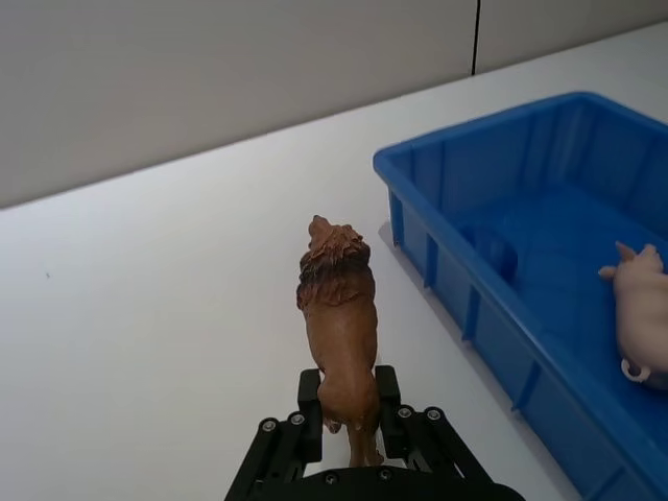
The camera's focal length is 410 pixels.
(1) Find the brown lion. Give the pixel, then the depth in mm.
Solution: (339,314), 162 mm
(2) Let me know the depth of the point at (94,86). A rough figure will do.
Solution: approx. 390 mm
